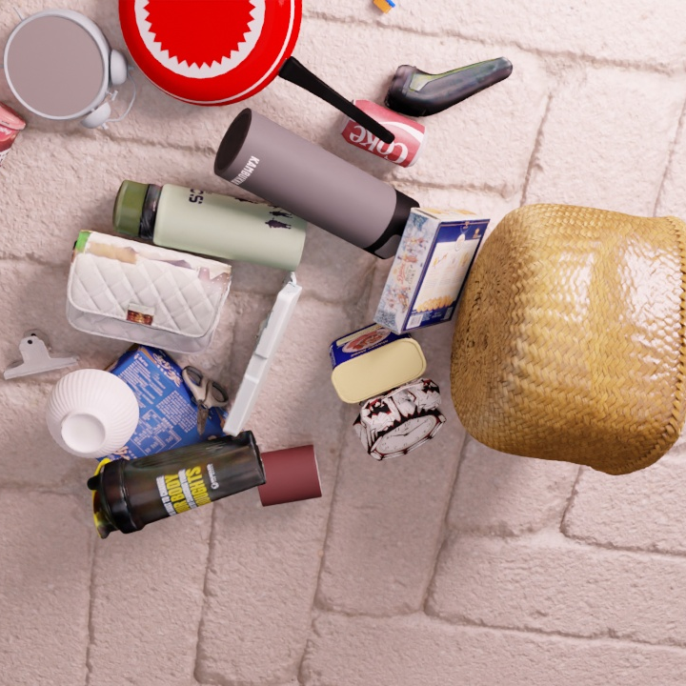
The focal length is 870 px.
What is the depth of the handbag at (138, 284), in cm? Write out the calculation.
Edges: (67, 276), (220, 313)
Physical size across the view ≈ 19.5 cm
Size in the image = √((220 − 67)² + (313 − 276)²) = 157 px
Distance = focal length × physical size ÷ size in the image = 870 × 19.5 ÷ 157 = 108.1 cm
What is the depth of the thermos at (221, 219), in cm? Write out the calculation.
Edges: (114, 203), (305, 243)
Physical size across the view ≈ 23.7 cm
Size in the image = √((305 − 114)² + (243 − 203)²) = 195 px
Distance = focal length × physical size ÷ size in the image = 870 × 23.7 ÷ 195 = 105.7 cm
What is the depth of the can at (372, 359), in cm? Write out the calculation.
Edges: (331, 381), (419, 344)
Physical size across the view ≈ 12.3 cm
Size in the image = √((419 − 331)² + (381 − 344)²) = 95 px
Distance = focal length × physical size ÷ size in the image = 870 × 12.3 ÷ 95 = 112.6 cm
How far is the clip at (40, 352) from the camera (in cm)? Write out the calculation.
Edges: (3, 373), (77, 359)
Physical size across the view ≈ 9.9 cm
Size in the image = √((77 − 3)² + (373 − 359)²) = 75 px
Distance = focal length × physical size ÷ size in the image = 870 × 9.9 ÷ 75 = 114.8 cm
